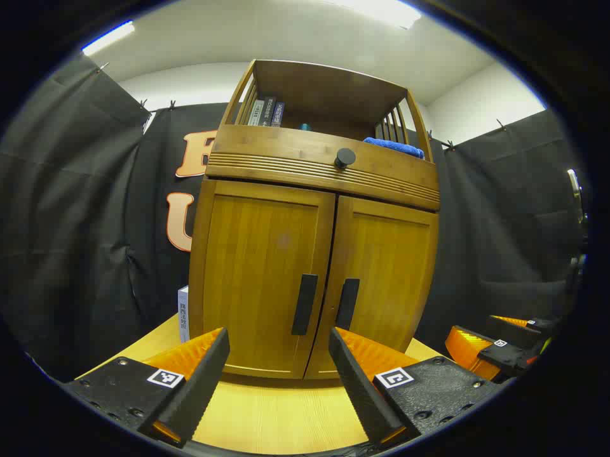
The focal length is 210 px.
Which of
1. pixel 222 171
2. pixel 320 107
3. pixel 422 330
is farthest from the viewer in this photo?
pixel 422 330

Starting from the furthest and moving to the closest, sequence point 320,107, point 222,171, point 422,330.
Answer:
point 422,330, point 320,107, point 222,171

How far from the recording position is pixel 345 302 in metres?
0.387

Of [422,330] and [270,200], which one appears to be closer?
[270,200]

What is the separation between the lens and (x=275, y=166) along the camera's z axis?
0.388m

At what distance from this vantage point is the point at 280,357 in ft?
1.258

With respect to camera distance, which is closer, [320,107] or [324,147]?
[324,147]

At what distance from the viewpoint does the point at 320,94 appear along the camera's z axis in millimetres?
609

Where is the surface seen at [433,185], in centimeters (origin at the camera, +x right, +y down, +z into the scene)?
(32.6, -12.2, 43.0)

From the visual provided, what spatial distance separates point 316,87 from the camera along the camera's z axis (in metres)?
0.572

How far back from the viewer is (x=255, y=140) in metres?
0.388

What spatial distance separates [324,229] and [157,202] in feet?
3.360

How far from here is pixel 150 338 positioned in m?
0.458

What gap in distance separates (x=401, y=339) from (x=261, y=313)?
1.208 feet

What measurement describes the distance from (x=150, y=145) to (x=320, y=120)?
1055 mm

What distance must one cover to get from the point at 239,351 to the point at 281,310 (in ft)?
0.545

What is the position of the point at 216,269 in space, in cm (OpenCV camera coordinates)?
(-17.6, 9.4, 37.3)

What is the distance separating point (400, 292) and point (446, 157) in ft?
3.805

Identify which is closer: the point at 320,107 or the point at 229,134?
the point at 229,134

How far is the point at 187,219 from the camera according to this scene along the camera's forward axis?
3.109 ft

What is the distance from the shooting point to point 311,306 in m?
0.379

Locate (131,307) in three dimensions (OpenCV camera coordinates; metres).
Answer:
(-0.996, 0.537, 0.781)

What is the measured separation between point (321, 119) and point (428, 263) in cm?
77.0
